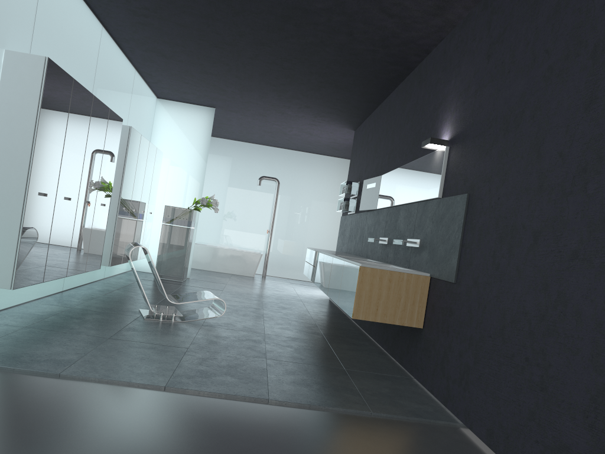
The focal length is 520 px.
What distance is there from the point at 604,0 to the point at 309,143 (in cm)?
1113

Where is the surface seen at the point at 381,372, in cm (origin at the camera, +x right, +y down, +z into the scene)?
(82, 138, 543)

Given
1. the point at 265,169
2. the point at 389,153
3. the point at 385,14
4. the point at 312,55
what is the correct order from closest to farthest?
the point at 385,14
the point at 312,55
the point at 389,153
the point at 265,169

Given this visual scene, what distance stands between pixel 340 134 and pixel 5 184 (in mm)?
8471

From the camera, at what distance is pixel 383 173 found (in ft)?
26.8

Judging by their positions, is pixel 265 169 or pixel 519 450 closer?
pixel 519 450

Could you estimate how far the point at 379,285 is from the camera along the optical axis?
525 centimetres

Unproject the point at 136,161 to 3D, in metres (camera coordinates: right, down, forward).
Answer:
(-2.78, -1.29, 8.77)

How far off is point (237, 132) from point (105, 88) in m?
6.33

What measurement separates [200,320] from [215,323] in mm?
251

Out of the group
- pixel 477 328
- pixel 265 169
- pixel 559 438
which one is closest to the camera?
pixel 559 438

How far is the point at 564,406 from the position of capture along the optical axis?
2.87 meters

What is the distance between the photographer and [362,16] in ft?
19.1

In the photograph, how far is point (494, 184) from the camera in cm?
416

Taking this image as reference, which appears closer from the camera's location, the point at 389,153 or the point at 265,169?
the point at 389,153

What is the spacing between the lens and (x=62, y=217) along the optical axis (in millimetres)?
5873

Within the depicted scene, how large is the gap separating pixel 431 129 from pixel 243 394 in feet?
12.3

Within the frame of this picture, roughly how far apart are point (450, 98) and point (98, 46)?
4.92m

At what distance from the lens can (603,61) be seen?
9.81ft

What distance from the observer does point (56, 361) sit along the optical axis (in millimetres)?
4115

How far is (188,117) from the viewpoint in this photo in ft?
37.4

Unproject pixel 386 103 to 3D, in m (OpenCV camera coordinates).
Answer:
(1.41, -2.26, 8.75)

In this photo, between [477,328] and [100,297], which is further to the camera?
[100,297]
